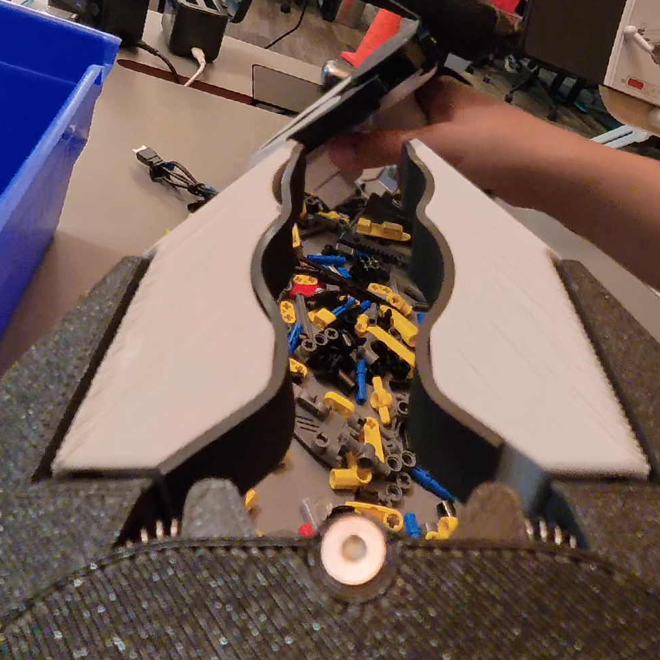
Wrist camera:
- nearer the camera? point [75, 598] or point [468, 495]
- Point [75, 598], it seems.
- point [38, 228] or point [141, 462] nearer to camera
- Point [141, 462] is in front.
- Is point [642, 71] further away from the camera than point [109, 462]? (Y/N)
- Y.
